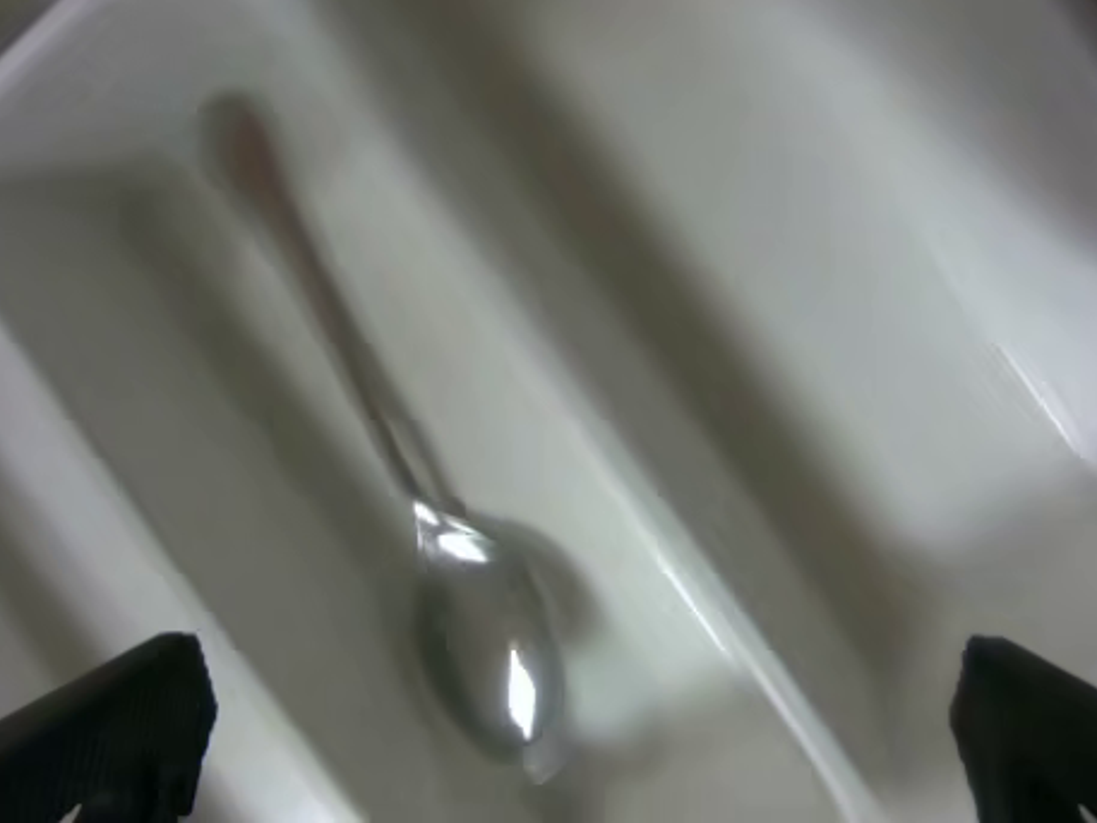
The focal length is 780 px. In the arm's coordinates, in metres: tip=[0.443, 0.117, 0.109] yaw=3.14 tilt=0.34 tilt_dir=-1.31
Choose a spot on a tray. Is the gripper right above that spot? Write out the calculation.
Tray: pixel (30, 488)
Going straight down, the gripper lands at: (616, 475)
Offset right in the image: about -0.179 m
Offset up in the image: about -0.010 m
Image right, in the arm's axes = (cos(yaw), sin(yaw)) = (cos(3.14), sin(3.14)) = (-1.000, 0.002)
Image up, in the arm's axes = (-sin(yaw), cos(yaw)) = (-0.002, -1.000)
Move = offset right * image right + offset up * image up = -0.179 * (-1.000, 0.002) + (-0.010) * (-0.002, -1.000) = (0.179, 0.010) m
New position = tip + move = (0.443, 0.117) + (0.179, 0.010) = (0.622, 0.127) m
Distance to move = sqrt(0.179^2 + 0.010^2) = 0.179 m
Lined up (within 0.02 m)? 0.179 >= 0.02, so no
